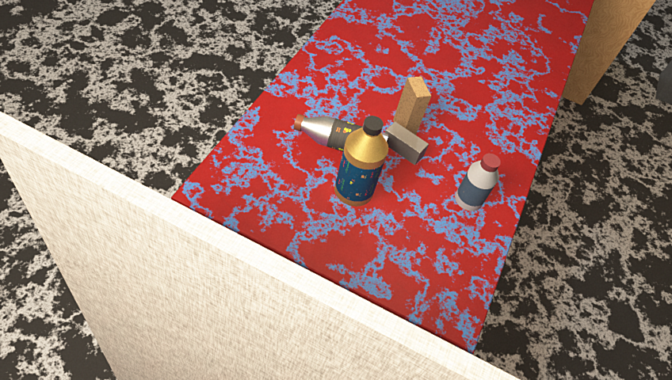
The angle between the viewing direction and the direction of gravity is 37 degrees.
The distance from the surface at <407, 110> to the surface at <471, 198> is 8 inches.
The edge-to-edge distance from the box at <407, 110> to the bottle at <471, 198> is 5 inches.
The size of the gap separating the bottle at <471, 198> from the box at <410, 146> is 4 inches.
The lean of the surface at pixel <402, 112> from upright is 0 degrees.
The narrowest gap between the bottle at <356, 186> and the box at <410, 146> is 4 inches.
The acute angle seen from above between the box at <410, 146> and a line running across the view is 39 degrees.
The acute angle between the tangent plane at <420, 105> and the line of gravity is 0 degrees.
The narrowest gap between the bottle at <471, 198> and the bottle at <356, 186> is 6 inches.
